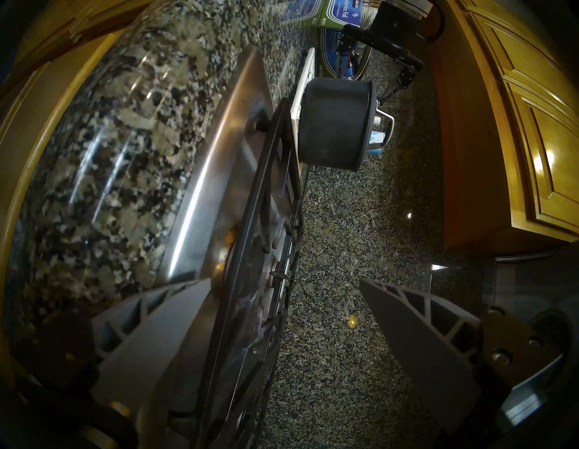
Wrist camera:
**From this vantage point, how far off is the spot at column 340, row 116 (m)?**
0.303

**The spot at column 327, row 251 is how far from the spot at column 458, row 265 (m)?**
0.402

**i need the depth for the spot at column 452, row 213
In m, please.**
0.597

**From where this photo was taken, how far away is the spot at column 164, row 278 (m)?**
0.111

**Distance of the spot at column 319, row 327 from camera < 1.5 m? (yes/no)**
yes

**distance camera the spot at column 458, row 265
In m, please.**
0.602

